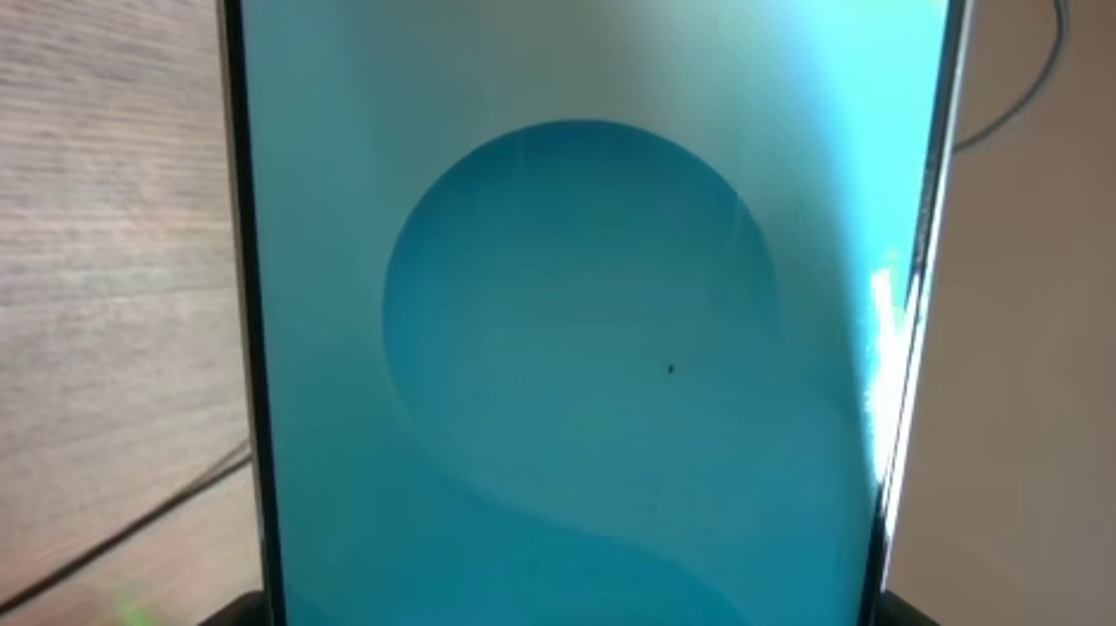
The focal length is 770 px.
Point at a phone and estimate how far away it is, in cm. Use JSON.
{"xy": [591, 129], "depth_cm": 7.6}
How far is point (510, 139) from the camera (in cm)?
7.6
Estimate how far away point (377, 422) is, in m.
0.084
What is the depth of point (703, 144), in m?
0.076
